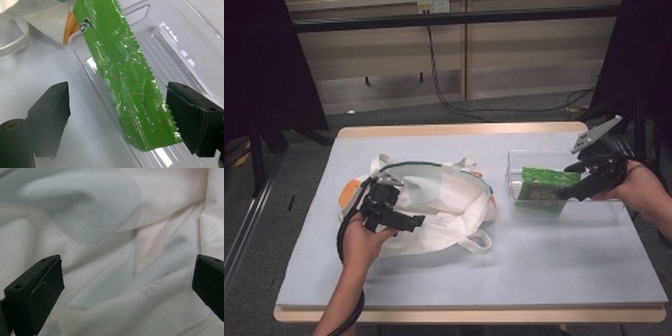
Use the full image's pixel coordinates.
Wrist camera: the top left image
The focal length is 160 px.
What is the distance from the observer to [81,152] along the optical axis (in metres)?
0.210

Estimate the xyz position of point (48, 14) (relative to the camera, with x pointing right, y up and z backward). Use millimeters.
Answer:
(-87, 96, -209)

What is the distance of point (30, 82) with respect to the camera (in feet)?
0.764

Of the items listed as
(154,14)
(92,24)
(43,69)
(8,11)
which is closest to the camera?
(92,24)

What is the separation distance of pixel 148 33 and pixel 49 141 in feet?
0.816

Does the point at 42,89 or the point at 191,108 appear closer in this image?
the point at 191,108

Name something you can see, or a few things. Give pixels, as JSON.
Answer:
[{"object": "clear plastic bin", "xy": [200, 50]}, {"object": "green packet", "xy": [127, 79]}]

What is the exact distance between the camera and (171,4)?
29.1 cm

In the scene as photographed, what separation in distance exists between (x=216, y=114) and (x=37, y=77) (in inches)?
9.11

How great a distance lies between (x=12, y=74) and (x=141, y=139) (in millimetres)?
228

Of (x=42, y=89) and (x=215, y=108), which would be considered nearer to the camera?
(x=215, y=108)

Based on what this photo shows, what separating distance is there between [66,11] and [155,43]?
0.490ft

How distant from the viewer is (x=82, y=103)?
0.749 feet

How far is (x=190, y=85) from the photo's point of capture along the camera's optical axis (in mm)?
251

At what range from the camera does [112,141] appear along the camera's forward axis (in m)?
0.215

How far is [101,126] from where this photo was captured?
220mm

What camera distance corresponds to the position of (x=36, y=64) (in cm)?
24.1

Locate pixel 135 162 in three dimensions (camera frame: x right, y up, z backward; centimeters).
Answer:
(3.0, -10.2, -20.9)
